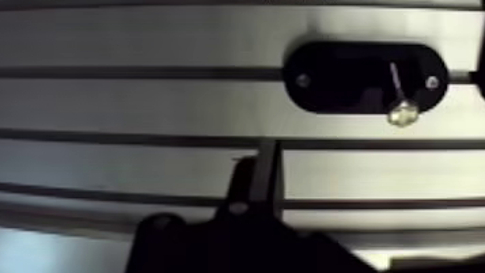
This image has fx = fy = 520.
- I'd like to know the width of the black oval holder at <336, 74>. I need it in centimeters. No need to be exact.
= 4
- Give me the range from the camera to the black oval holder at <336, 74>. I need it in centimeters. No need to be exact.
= 32
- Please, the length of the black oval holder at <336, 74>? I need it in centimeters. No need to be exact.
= 10
